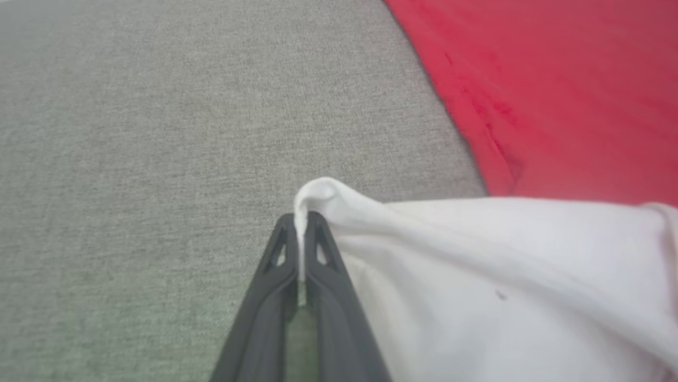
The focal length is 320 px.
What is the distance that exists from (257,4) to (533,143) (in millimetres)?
204

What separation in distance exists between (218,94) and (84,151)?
0.068 m

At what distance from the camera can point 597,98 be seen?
0.545 feet

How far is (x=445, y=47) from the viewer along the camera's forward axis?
188 mm

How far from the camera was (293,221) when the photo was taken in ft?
0.319

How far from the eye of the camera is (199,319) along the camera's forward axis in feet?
0.330

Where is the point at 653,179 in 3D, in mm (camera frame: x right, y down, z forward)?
(129, -5, 135)

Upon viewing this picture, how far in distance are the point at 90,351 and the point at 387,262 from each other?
3.90 inches

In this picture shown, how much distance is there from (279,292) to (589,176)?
0.135m

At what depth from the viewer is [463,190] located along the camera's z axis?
13.3cm

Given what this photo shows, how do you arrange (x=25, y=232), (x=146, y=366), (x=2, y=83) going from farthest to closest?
(x=2, y=83) → (x=25, y=232) → (x=146, y=366)

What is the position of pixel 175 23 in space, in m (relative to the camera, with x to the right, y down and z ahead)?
(-0.113, -0.116, 0.214)

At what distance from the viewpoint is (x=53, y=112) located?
155 millimetres

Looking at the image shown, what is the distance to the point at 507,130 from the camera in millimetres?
150

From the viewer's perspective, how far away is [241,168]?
13.6cm

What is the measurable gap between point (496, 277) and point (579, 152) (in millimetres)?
80

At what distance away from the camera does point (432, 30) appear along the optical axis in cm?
20.1

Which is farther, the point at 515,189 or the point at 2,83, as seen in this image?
the point at 2,83

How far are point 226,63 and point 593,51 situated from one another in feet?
0.703

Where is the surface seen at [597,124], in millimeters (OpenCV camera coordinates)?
(121, -31, 154)

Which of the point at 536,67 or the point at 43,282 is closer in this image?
the point at 43,282

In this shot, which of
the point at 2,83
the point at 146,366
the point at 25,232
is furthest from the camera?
the point at 2,83

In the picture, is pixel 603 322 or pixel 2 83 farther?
pixel 2 83
